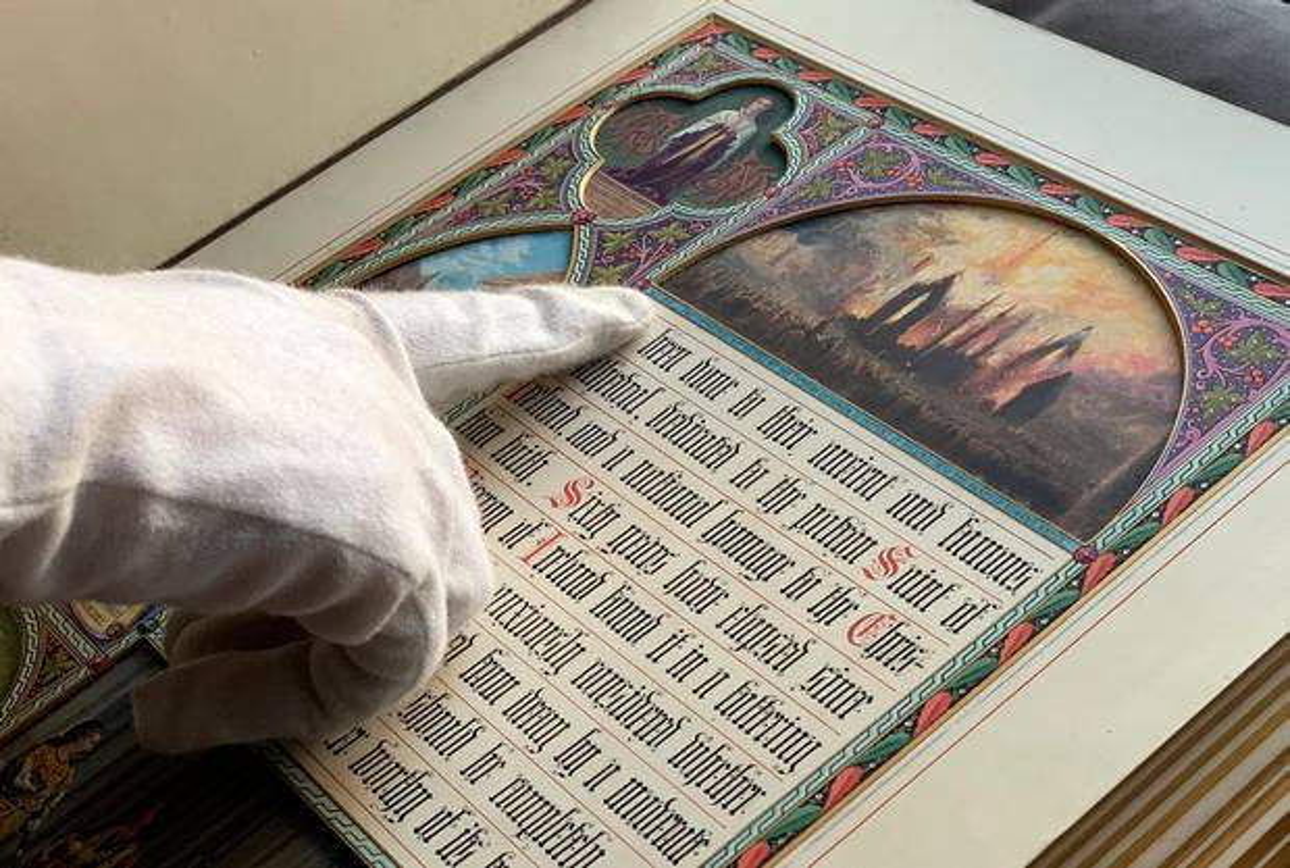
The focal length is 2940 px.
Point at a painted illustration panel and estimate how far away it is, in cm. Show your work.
Position in the image: (970, 340)
Endpoints: (725, 248), (1174, 419)
Apparent size = √((1174 − 725)² + (419 − 248)²) = 480 px
Real size ≈ 15.0 cm
Depth = focal length × real size ÷ apparent size = 2940 × 15.0 ÷ 480 = 91.9 cm
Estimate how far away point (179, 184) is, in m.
1.02
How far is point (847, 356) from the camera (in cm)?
91.9
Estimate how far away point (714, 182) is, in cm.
99.0
